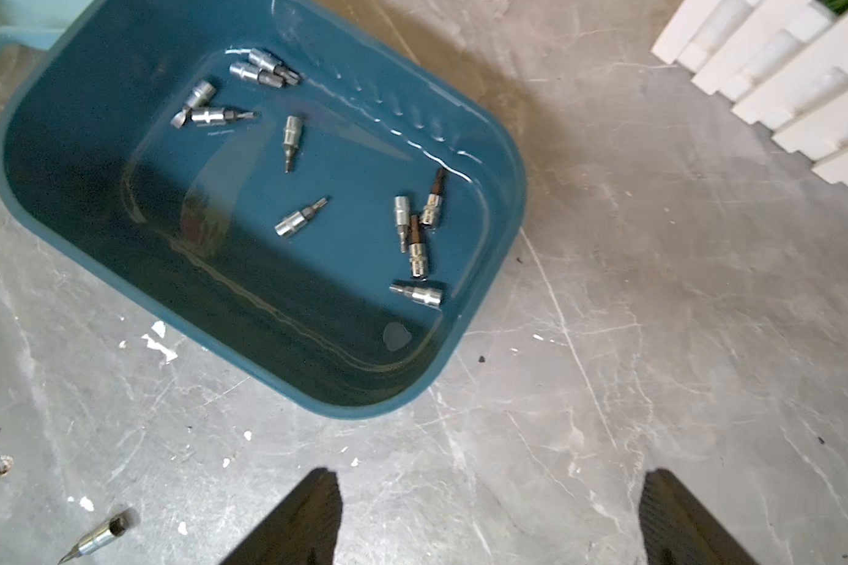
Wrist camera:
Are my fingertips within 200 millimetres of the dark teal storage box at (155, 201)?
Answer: No
